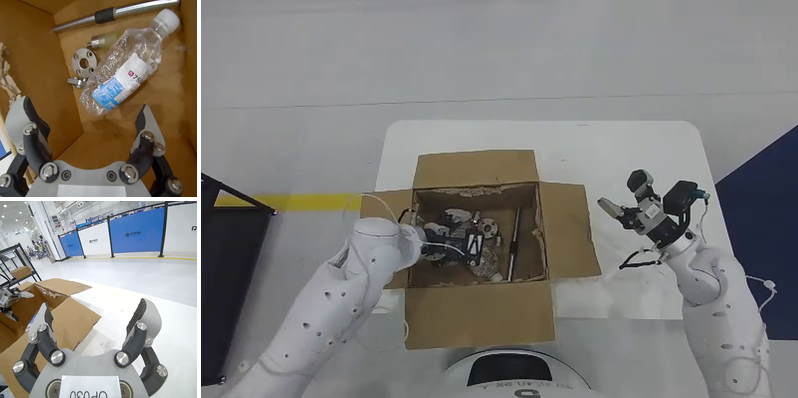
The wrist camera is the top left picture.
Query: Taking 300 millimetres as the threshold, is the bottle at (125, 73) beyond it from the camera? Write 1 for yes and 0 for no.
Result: 0
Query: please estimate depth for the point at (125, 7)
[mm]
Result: 162 millimetres
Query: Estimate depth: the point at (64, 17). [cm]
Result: 21.8 centimetres
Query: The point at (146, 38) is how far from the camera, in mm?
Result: 152 millimetres
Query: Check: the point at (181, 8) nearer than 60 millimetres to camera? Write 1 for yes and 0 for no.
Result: 0
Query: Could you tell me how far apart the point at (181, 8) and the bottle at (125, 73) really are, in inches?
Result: 4.5 inches
